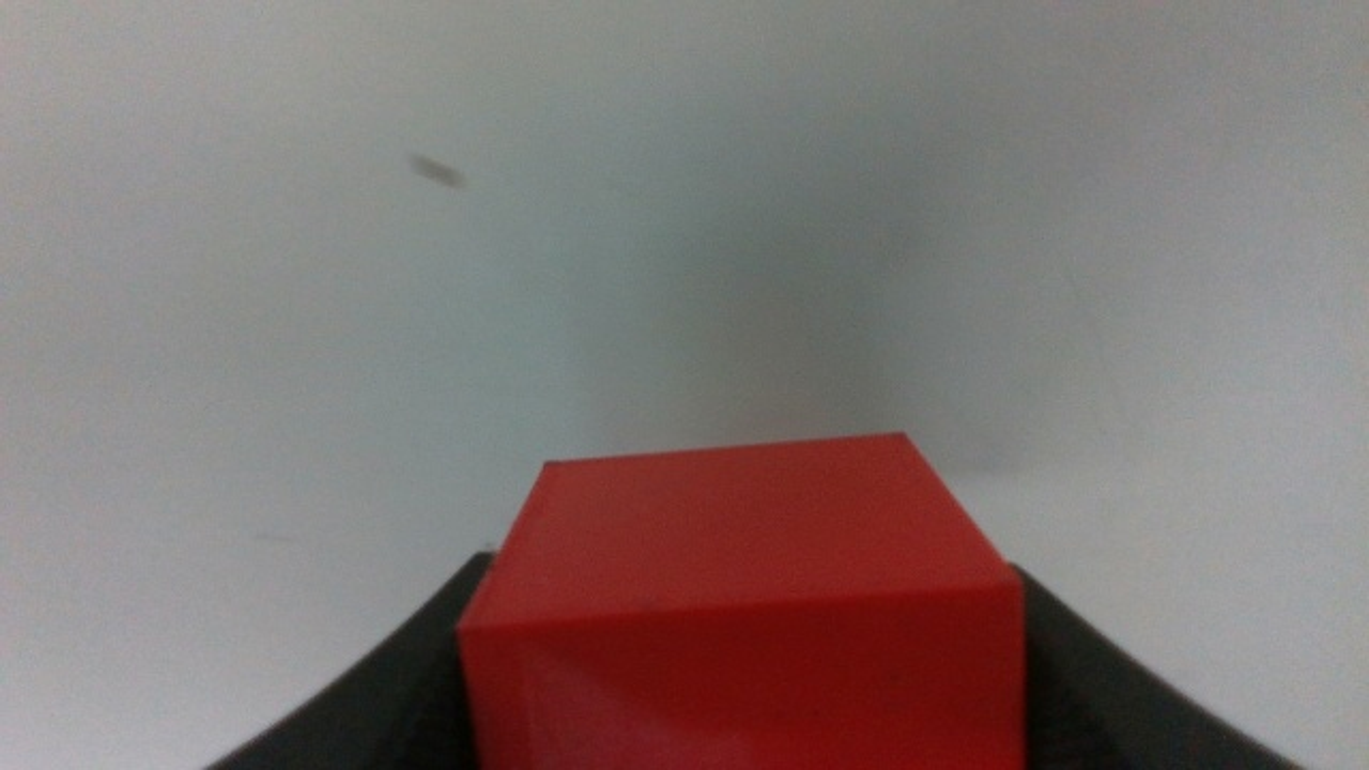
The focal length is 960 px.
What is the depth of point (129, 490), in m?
0.152
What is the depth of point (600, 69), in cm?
14.0
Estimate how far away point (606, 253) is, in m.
0.147
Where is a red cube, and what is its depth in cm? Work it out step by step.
Position in the image: (743, 610)
Opposite edges: (471, 602), (1021, 602)
Size in pixels = 1021 - 471 = 550 px
True size ~ 5.1 cm
Depth = focal length * true size / size in pixels = 960 * 5.1 / 550 = 8.9 cm
